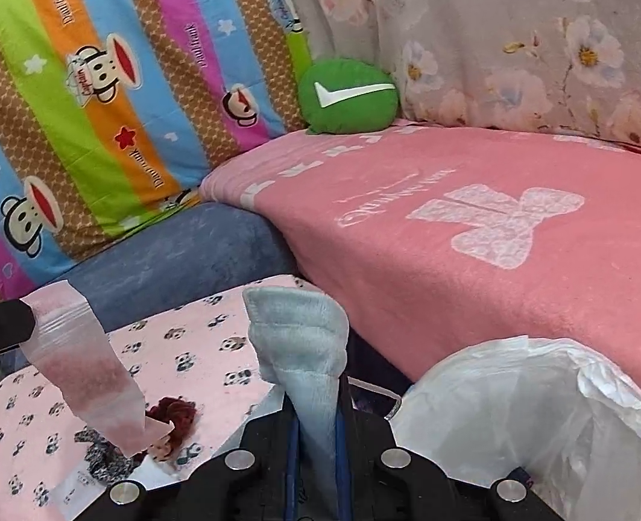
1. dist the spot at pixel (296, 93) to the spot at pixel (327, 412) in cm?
About 135.5 centimetres, straight-line.
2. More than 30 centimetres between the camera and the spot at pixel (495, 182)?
Yep
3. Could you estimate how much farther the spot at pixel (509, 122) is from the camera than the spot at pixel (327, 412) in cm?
Roughly 83.8 centimetres farther from the camera.
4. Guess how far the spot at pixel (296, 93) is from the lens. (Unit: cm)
Somewhere near 128.0 centimetres.
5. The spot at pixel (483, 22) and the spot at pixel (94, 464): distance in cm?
I'd say 119.2 centimetres.
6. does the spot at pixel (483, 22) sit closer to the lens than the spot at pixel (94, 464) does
Nope
